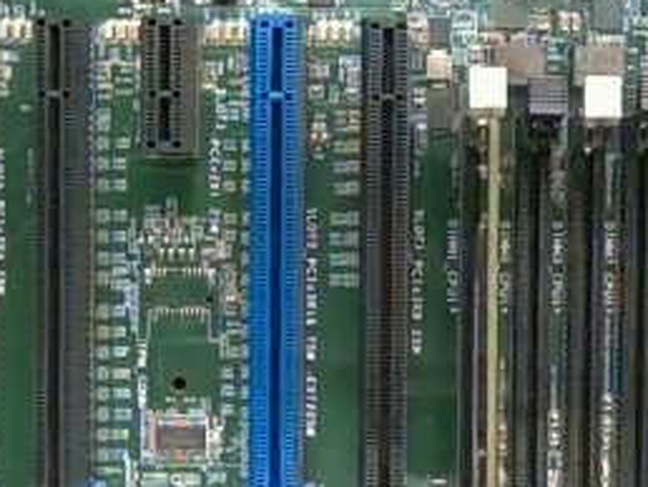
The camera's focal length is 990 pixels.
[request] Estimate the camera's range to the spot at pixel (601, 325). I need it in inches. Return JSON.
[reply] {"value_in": 7.4}
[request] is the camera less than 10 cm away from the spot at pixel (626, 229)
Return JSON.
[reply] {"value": false}
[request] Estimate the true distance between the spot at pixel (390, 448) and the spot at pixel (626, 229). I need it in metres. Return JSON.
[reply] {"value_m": 0.062}
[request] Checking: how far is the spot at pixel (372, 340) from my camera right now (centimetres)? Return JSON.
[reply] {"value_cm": 19.0}
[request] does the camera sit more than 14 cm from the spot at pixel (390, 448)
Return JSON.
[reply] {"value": true}
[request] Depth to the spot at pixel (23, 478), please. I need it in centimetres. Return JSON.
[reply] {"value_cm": 20.2}
